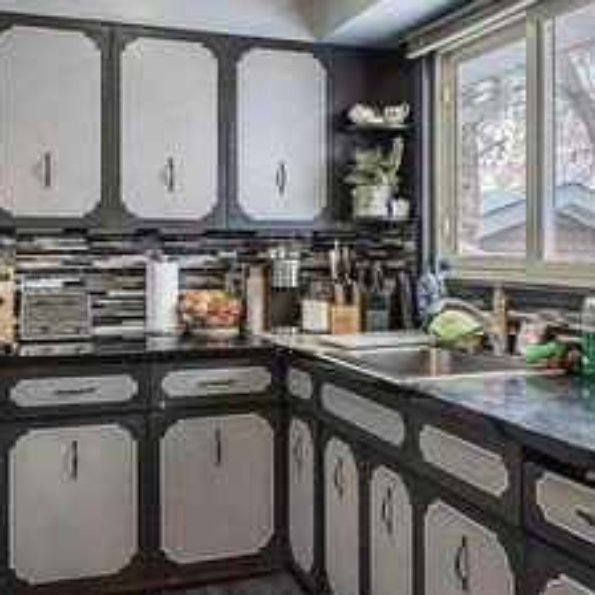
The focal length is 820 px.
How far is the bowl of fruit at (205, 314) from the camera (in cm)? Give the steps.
Edge pixels: (177, 313), (240, 313)
Physical size ≈ 26.3 cm
Size in pixels = 240 − 177 = 63 px
Depth = focal length × physical size ÷ size in pixels = 820 × 26.3 ÷ 63 = 342.3 cm
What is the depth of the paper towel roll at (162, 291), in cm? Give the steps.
Edge pixels: (162, 256), (162, 334)
Physical size ≈ 32.4 cm
Size in pixels = 334 − 256 = 78 px
Depth = focal length × physical size ÷ size in pixels = 820 × 32.4 ÷ 78 = 340.6 cm
